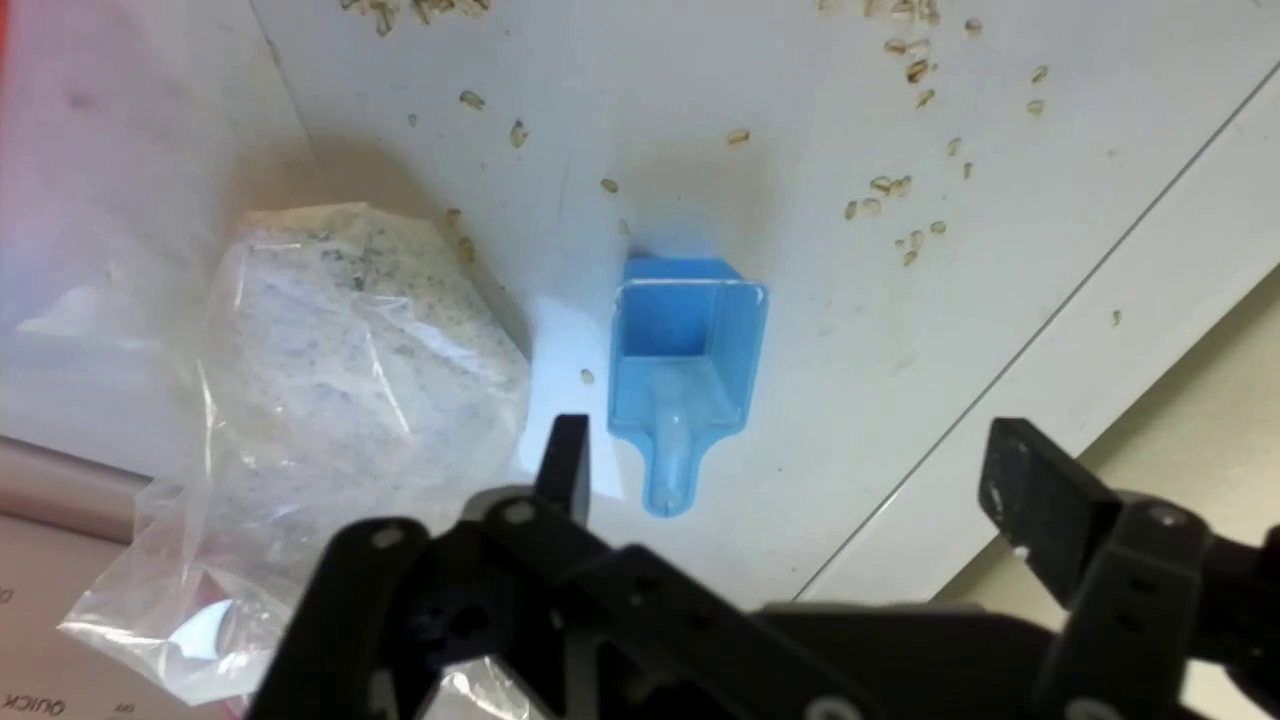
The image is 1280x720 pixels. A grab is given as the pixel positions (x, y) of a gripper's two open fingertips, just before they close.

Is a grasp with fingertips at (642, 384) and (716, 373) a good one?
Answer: No

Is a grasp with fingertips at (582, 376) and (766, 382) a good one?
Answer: Yes

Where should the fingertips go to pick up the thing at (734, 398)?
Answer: [[587, 394], [771, 363]]

